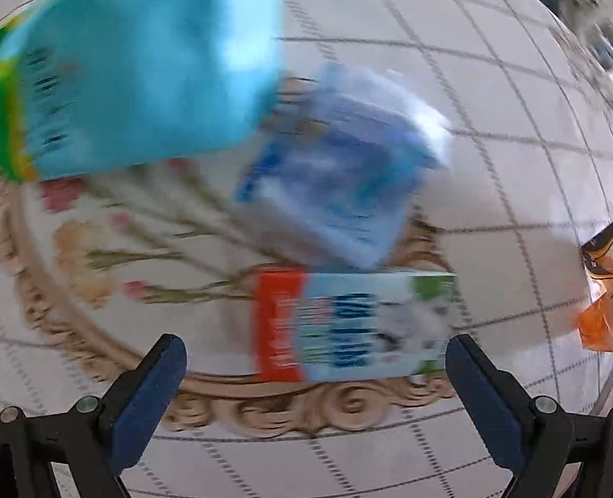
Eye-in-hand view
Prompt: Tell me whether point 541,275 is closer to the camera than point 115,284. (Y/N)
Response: N

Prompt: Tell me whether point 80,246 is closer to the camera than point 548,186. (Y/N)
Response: Y

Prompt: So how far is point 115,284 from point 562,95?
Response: roughly 15.0 in

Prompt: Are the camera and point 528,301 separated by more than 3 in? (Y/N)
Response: Y

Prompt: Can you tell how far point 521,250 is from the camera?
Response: roughly 7.8 in

